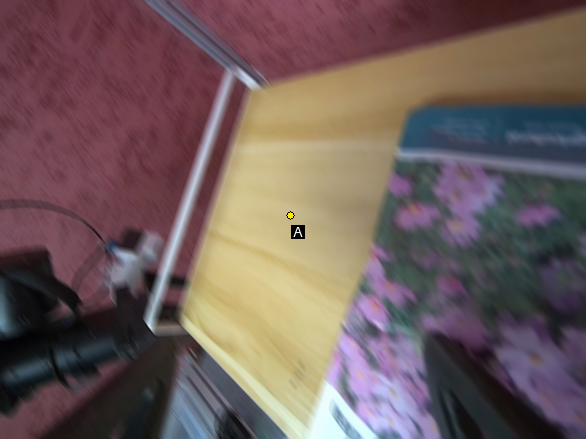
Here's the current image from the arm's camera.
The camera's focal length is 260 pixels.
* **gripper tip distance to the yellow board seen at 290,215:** 0.082 m
